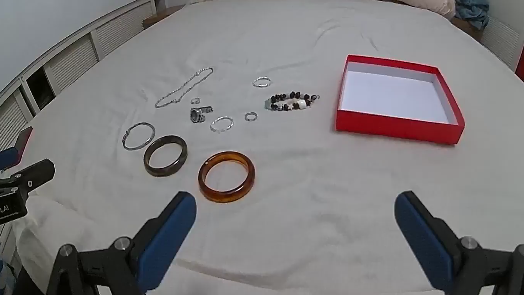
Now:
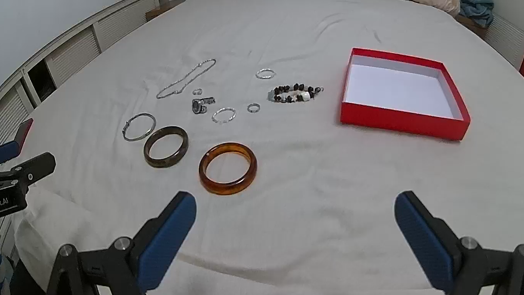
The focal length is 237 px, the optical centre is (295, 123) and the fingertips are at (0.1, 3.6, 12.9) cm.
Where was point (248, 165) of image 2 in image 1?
[246, 173]
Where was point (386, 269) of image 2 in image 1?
[382, 274]
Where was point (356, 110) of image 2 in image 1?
[351, 118]
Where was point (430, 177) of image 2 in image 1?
[426, 182]
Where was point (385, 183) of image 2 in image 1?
[381, 189]
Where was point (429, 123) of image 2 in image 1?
[424, 129]
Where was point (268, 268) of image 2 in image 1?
[268, 273]
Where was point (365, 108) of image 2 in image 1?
[361, 115]
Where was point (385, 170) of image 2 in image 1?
[380, 176]
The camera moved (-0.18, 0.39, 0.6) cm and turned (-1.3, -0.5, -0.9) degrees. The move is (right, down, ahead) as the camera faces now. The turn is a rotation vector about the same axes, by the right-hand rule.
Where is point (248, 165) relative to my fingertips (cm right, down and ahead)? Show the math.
In image 1: (246, 173)
Lens distortion: small
With the camera's turn undone = (246, 173) rotated by (1.3, 0.5, 0.9) degrees = (248, 167)
Parallax in y = 167 − 165 = 2 px, too small to triangulate
Estimated depth ≈ 28.9 cm
Right of the camera ≈ -6.0 cm
Down from the camera ≈ 5.3 cm
Offset = (right, down, depth) − fingertips = (-6.0, 5.3, 28.9) − (0.1, 3.6, 12.9) = (-6.1, 1.7, 16.0) cm
Between the fingers? no
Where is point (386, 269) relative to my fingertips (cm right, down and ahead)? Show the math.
In image 1: (382, 274)
Lens distortion: too large to triangulate
Estimated depth ≈ 18.4 cm
Right of the camera ≈ 8.7 cm
Down from the camera ≈ 14.2 cm
Offset = (right, down, depth) − fingertips = (8.7, 14.2, 18.4) − (0.1, 3.6, 12.9) = (8.6, 10.6, 5.5) cm
Between the fingers? no
